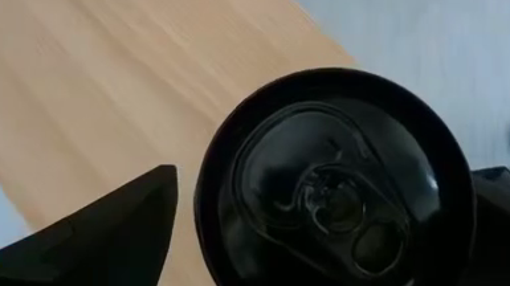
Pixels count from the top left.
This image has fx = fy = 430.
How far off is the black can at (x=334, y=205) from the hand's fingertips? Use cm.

2.2 centimeters

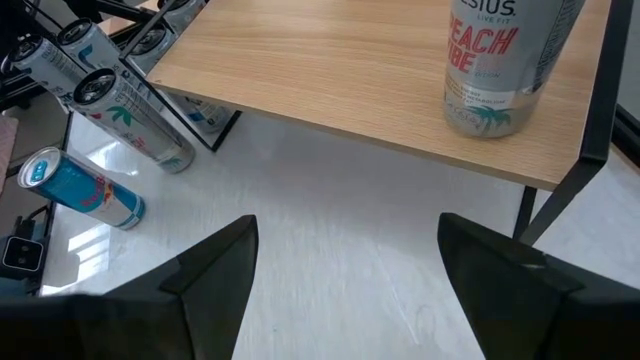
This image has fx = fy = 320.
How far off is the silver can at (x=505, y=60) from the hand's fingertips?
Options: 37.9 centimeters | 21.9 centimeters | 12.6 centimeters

12.6 centimeters

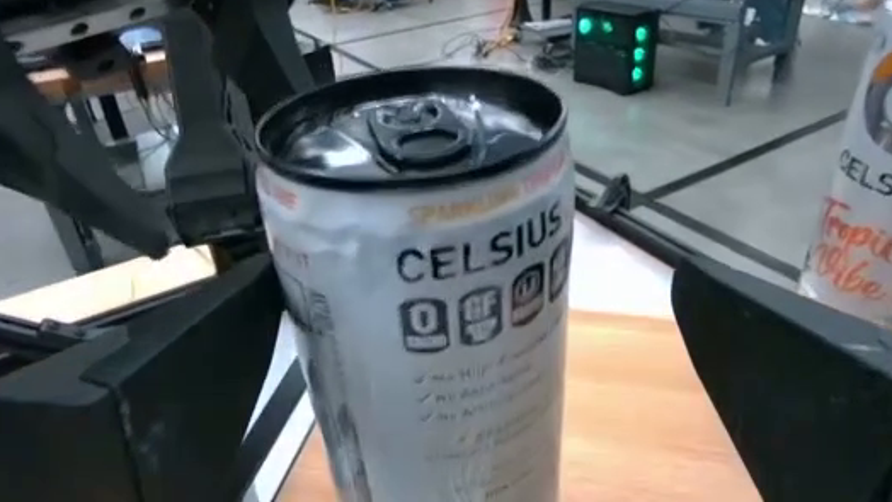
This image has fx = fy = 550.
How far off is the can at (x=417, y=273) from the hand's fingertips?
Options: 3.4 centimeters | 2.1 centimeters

3.4 centimeters

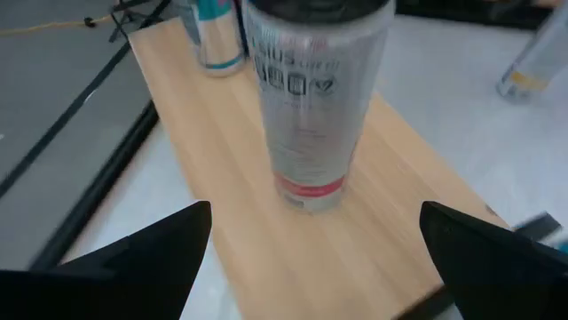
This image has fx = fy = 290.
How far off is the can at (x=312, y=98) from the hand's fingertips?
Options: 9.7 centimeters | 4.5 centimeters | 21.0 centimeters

4.5 centimeters

